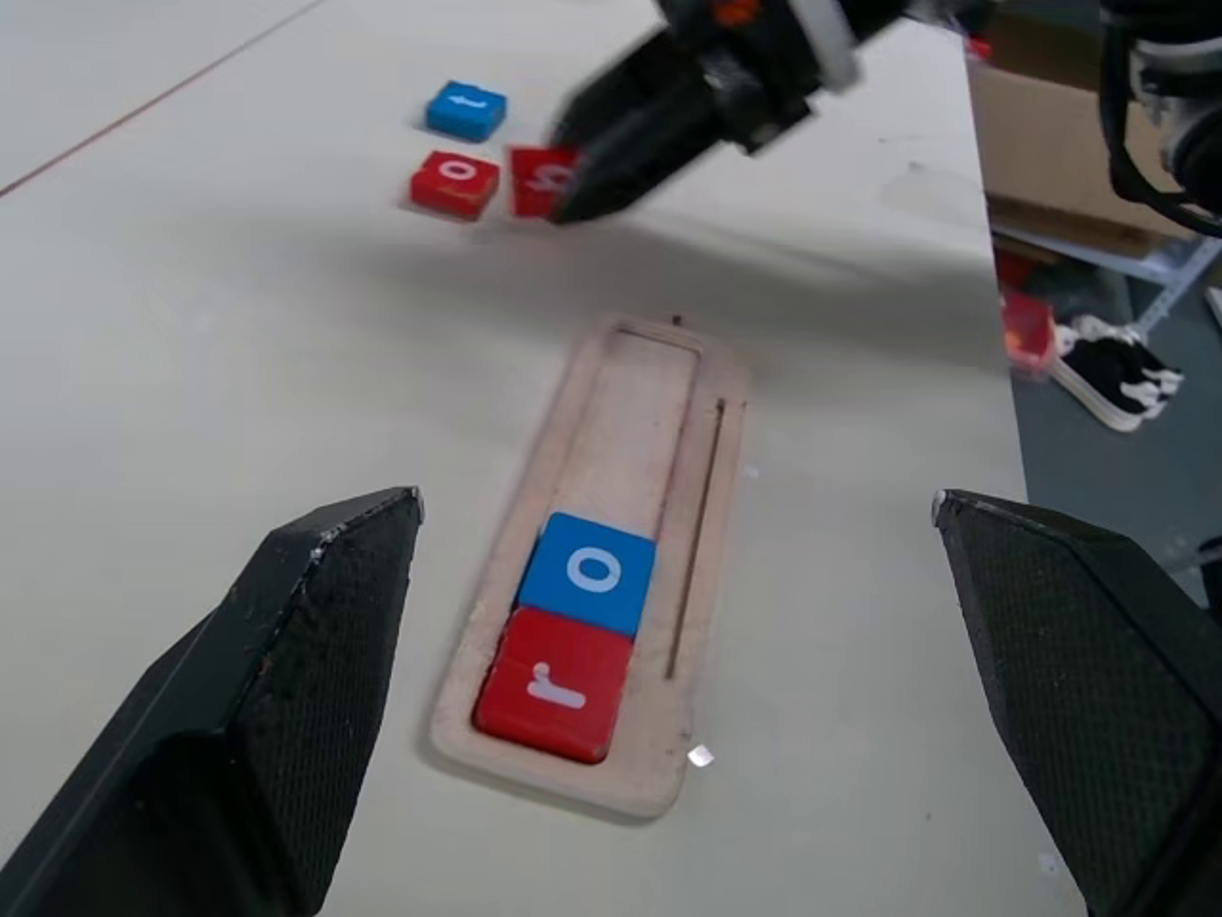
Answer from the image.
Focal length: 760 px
Size comparison in the real world: which is bigger, the blue block at column 587, row 574 or the wooden tray at column 642, row 430?
wooden tray
To head to the wooden tray at column 642, row 430, should the blue block at column 587, row 574 move down or up in the image?
up
